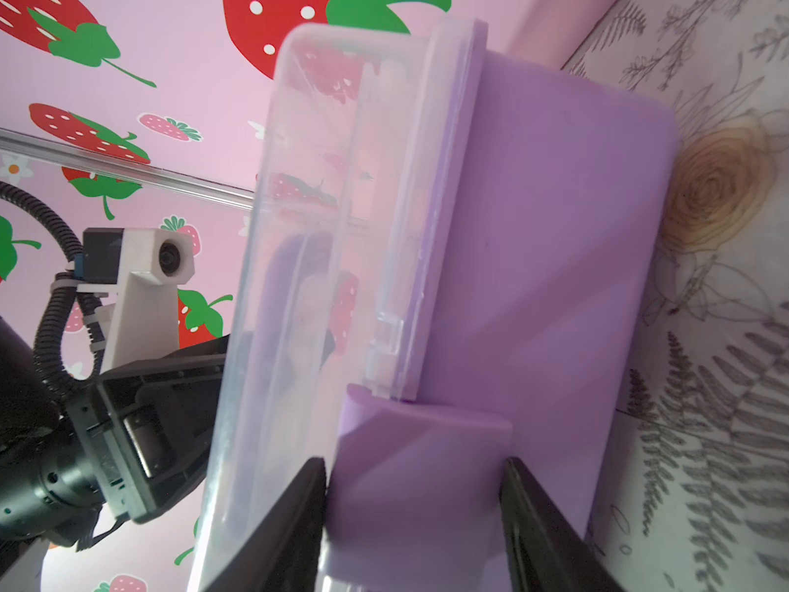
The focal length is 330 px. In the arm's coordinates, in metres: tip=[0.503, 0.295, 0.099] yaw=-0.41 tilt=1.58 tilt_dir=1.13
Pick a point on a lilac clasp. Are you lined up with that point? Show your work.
Lilac clasp: pixel (423, 441)
Where the gripper would land if lowered straight down: (650, 527)
Gap right in the picture ≈ 0.017 m, ignoring height (the point only appears left of the landing spot because of the viewpoint)
Gap up in the picture ≈ -0.004 m
Picture right, in the arm's axes = (cos(yaw), sin(yaw)) = (cos(-0.41), sin(-0.41)) = (0.917, -0.399)
Picture up, in the arm's axes = (-sin(yaw), cos(yaw)) = (0.399, 0.917)
Move = gap right * picture right + gap up * picture up = 0.017 * (0.917, -0.399) + (-0.004) * (0.399, 0.917) = (0.014, -0.010) m
Target = tip + move = (0.503, 0.295) + (0.014, -0.010) = (0.517, 0.285) m
Distance to move = sqrt(0.014^2 + (-0.010)^2) = 0.017 m
Lined up (within 0.02 m)? 0.017 < 0.02, so yes
